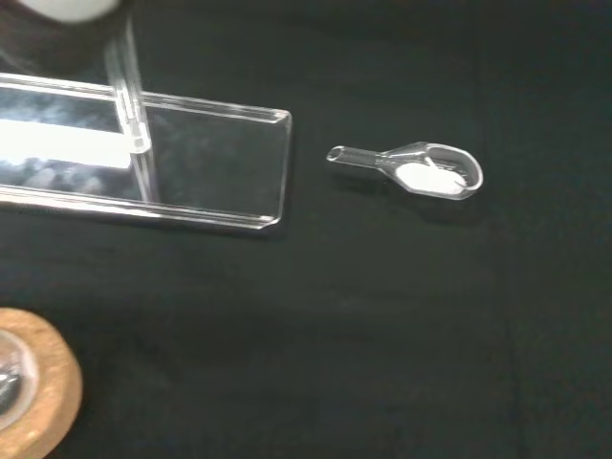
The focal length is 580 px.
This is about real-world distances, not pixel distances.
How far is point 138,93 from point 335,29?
20.2cm

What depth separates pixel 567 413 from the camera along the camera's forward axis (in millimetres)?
346

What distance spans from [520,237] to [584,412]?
116mm

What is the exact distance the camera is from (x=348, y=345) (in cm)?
34.9

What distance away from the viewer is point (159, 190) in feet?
1.27

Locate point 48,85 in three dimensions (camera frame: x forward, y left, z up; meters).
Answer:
(0.420, 0.185, 0.103)

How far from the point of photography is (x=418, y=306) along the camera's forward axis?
0.36 meters

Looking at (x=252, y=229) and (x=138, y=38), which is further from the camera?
(x=138, y=38)

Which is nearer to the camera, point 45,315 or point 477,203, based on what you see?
point 45,315

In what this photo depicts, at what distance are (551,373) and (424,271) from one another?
0.10m

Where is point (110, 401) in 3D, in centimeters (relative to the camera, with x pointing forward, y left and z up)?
(31.8, 10.7, -9.2)

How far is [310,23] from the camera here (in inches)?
19.21

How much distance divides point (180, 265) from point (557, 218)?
26.0 cm

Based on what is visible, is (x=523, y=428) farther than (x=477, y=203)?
No

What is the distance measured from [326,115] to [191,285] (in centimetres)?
16.9

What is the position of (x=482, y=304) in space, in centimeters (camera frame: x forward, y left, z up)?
(37.0, -11.0, -4.7)

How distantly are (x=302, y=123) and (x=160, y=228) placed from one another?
0.435 feet

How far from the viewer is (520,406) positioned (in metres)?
0.34

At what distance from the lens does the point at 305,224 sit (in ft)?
1.27

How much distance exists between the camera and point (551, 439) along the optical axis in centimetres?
33.7

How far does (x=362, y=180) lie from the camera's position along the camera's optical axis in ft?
1.35
